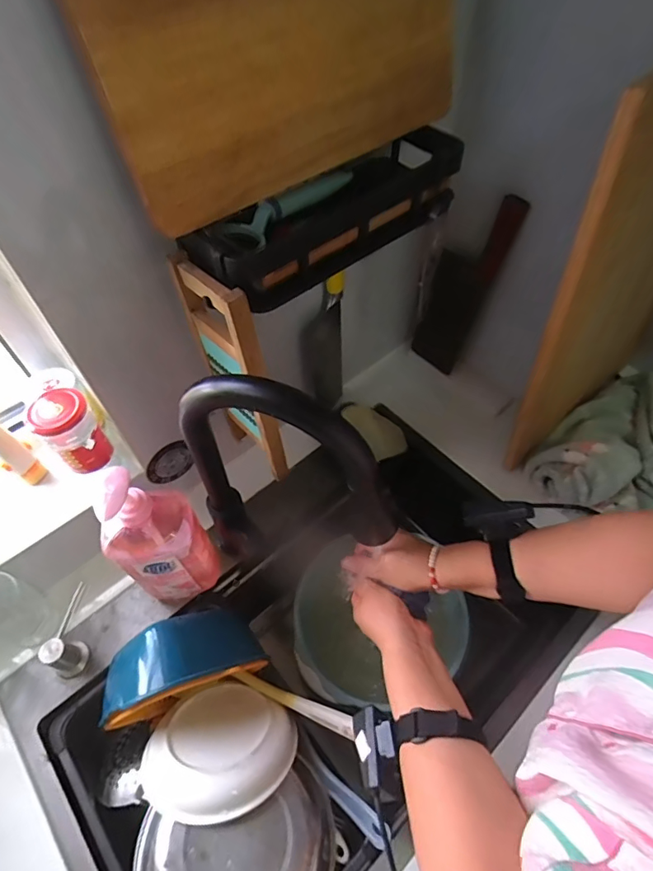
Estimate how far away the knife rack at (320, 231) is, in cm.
46.1
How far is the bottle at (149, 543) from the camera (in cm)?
53.4
